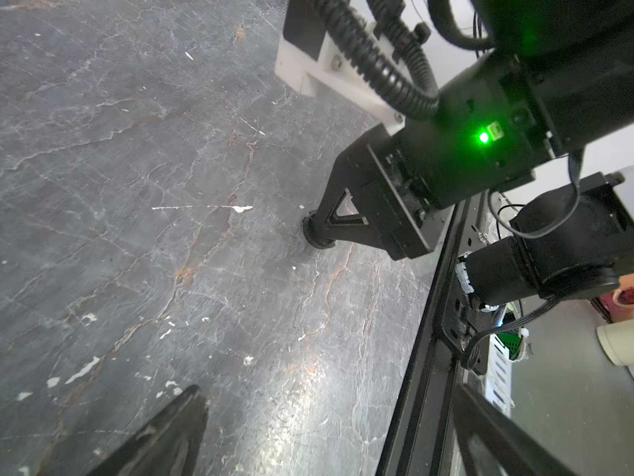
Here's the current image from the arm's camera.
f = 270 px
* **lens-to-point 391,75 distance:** 9.3 cm
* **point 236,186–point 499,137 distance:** 17.8 cm
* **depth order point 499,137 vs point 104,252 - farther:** Point 104,252
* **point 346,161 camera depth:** 14.9 cm
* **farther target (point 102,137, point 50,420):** Point 102,137
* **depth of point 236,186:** 21.7 cm
